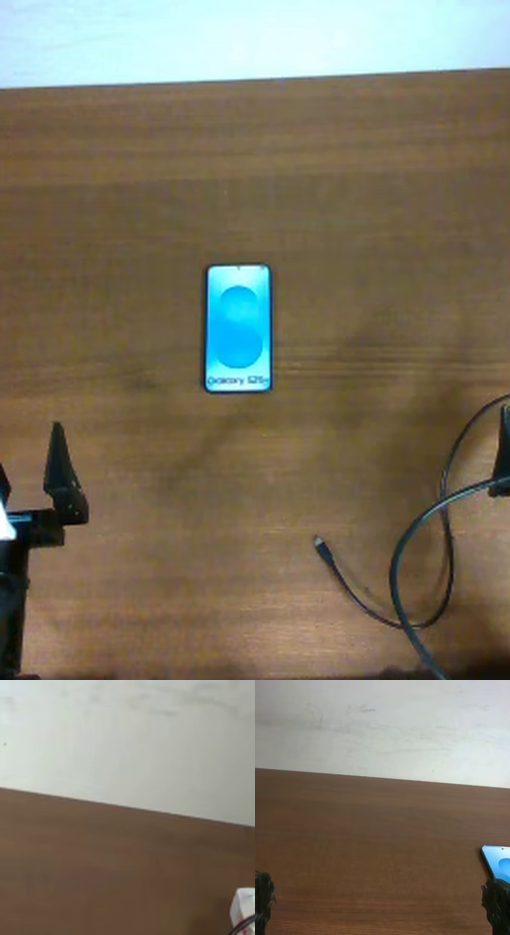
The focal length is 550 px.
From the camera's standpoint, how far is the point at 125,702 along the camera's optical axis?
594mm

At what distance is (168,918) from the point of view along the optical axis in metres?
0.44

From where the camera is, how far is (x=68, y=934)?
15.61 inches

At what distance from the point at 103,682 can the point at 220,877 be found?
0.776ft

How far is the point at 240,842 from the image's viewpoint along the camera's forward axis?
60.5 cm

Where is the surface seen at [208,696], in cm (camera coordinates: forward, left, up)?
(59.7, -8.5, 11.7)

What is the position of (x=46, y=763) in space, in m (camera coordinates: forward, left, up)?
(0.615, 0.092, 0.049)

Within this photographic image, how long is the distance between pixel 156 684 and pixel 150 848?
17.5 centimetres

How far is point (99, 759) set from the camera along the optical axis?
61.7 cm

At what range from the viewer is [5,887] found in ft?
1.44

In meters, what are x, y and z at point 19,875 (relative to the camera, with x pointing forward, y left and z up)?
(0.458, 0.093, -0.058)

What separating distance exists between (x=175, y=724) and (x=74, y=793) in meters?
0.14

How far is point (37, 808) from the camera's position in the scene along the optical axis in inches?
23.13

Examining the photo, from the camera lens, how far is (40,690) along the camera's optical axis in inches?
23.03

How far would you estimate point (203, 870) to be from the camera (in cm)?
53.0

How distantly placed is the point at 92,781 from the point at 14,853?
0.546 feet

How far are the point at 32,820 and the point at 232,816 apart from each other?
239 millimetres
